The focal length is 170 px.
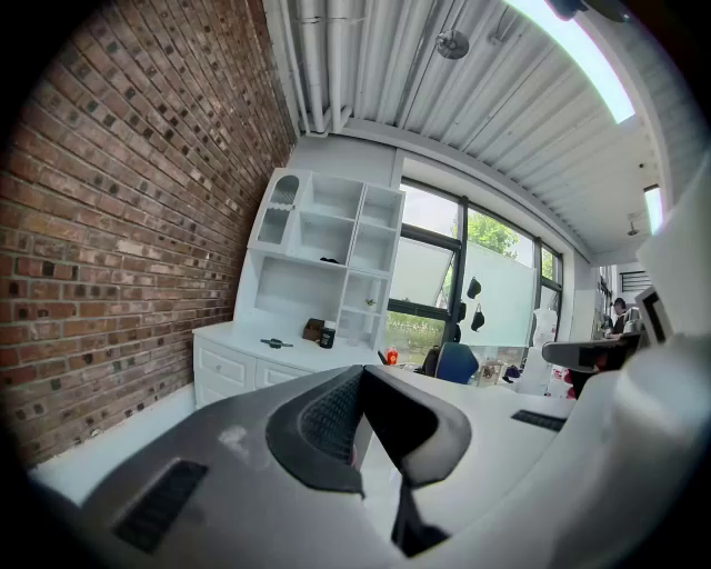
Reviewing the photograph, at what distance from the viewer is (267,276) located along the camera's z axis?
128.0cm

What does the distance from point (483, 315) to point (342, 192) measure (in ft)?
6.934

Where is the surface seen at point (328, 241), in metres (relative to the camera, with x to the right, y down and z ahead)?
(-0.243, -0.331, 1.288)

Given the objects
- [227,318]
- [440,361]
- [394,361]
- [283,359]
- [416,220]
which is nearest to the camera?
[283,359]

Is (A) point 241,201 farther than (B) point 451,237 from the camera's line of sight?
No

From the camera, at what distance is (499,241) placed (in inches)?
75.84

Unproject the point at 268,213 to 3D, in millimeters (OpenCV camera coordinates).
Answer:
(-616, -474, 1013)

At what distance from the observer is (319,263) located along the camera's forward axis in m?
1.073

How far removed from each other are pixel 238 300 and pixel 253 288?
0.194m

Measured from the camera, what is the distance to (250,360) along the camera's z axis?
24.74 inches

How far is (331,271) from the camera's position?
1.339 meters

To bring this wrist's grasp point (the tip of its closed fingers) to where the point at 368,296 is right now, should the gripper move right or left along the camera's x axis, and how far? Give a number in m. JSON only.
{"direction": "right", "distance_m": 0.066}

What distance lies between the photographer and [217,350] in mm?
619

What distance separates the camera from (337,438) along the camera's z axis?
73mm

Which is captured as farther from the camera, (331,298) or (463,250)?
(463,250)

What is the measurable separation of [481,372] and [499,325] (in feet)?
3.148

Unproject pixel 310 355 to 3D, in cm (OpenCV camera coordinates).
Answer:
(-24.3, 35.7, 78.6)

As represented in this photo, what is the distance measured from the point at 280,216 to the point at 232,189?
356 millimetres

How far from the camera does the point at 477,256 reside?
187.1 centimetres

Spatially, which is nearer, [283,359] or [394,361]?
[283,359]

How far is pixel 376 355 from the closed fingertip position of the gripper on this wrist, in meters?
0.947

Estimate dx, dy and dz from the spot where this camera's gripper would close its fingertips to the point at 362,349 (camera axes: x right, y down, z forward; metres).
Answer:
(0.015, 0.369, 0.925)

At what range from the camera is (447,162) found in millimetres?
1491

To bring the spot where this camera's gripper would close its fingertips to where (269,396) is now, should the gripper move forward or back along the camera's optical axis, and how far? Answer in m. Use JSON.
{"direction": "back", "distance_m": 0.046}

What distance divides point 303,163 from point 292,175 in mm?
534

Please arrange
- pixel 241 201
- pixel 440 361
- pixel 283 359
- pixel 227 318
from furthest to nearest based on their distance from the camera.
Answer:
pixel 440 361
pixel 227 318
pixel 241 201
pixel 283 359

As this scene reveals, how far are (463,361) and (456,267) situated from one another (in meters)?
1.026
